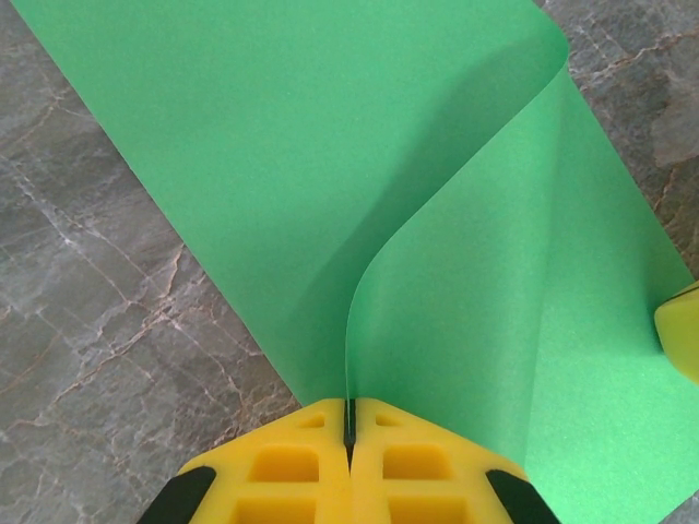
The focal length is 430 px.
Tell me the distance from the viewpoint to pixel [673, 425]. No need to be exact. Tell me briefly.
Estimated at 0.10 metres.

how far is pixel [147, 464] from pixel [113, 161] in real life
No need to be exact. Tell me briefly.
approx 0.07 metres

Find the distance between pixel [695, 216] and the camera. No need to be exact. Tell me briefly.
I'd estimate 0.10 metres.

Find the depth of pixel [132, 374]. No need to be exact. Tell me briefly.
Roughly 0.09 metres from the viewpoint.

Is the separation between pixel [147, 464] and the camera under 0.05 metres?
No

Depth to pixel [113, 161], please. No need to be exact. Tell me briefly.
Approximately 0.09 metres.

